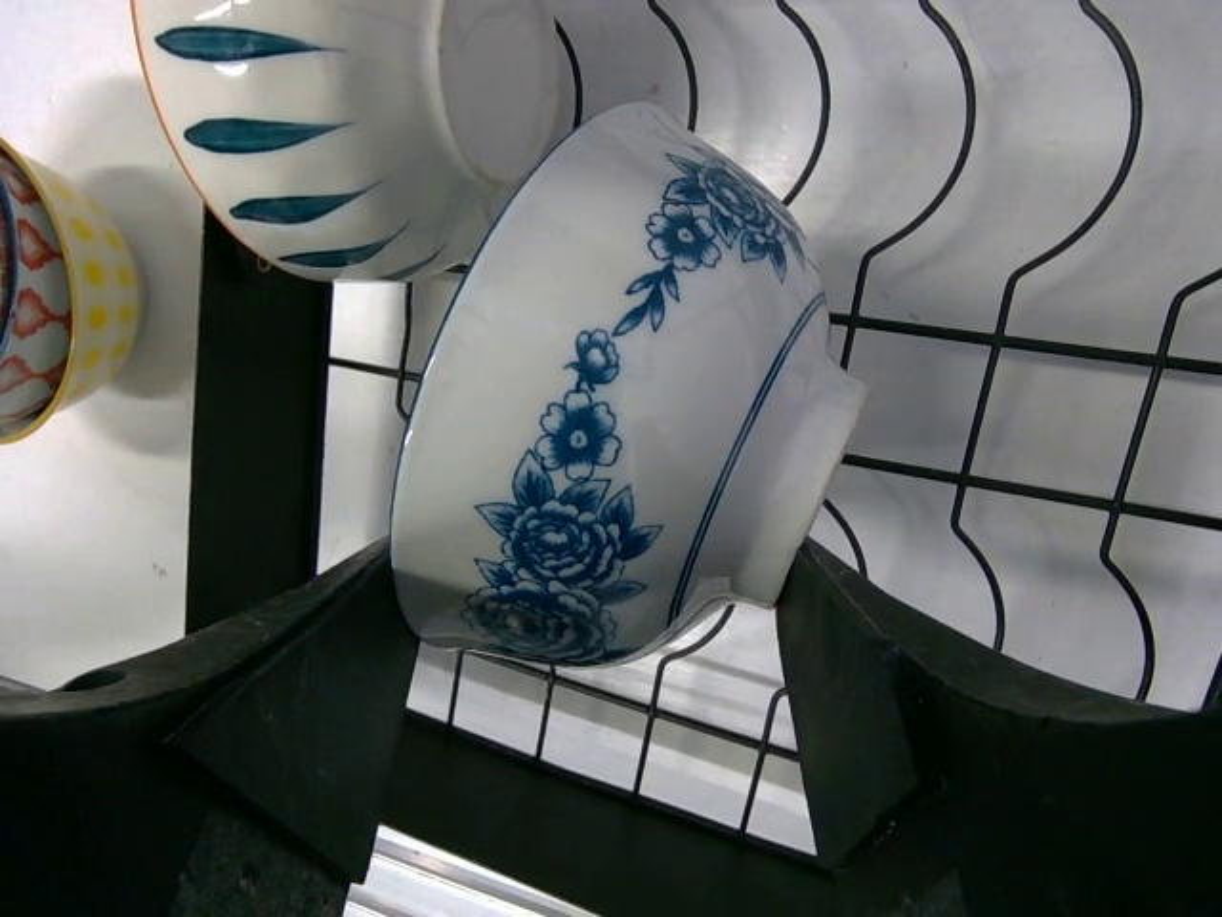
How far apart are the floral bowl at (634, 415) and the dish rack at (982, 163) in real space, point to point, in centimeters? I get 13.8 centimeters.
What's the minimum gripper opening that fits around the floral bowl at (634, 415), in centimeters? Looks like 6.4 centimeters.
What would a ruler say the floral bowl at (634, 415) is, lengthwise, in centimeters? That's around 9.1 centimeters.
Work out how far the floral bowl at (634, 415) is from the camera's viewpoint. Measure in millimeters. It's about 110 millimeters away.
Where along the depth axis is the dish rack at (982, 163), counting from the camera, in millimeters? Somewhere near 190 millimeters.
